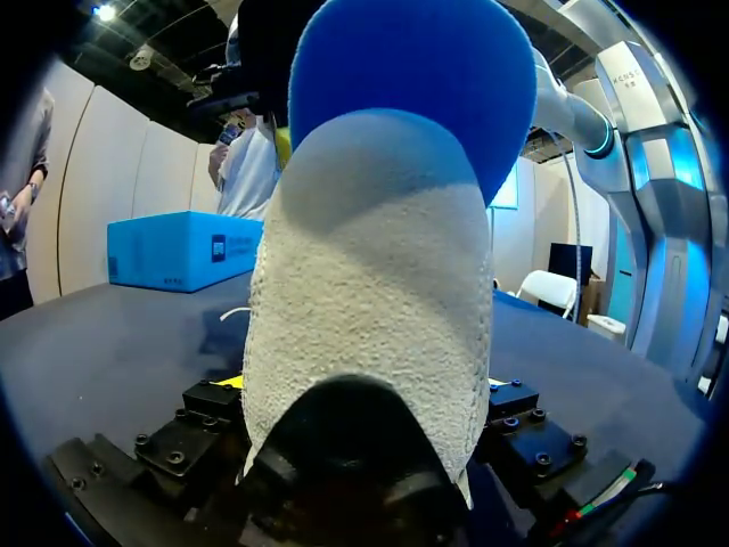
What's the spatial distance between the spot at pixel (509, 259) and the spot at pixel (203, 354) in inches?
Somewhere around 98.1 inches.
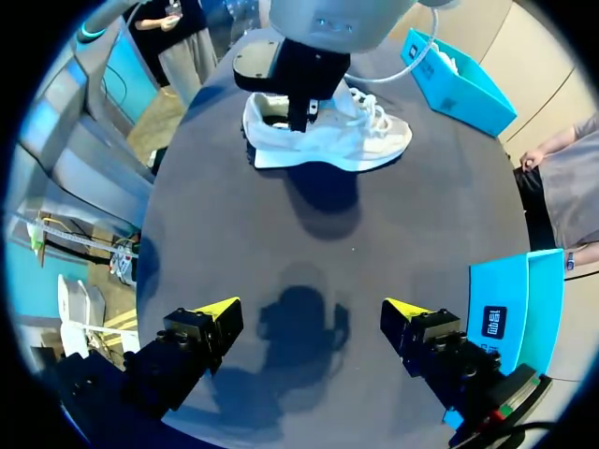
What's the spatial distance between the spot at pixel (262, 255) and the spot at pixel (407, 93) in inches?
Somewhere around 21.4 inches.
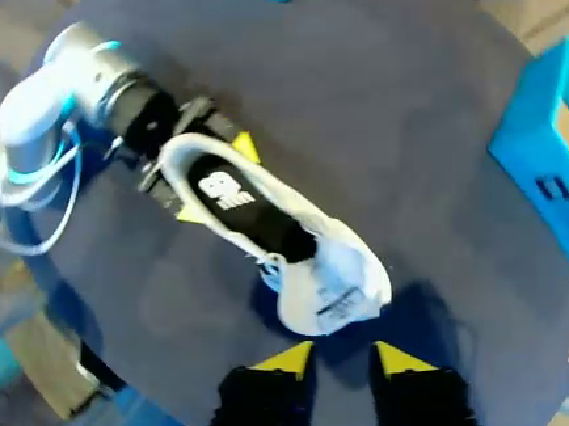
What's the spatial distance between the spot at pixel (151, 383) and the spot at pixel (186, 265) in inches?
Somewhere around 8.3 inches.
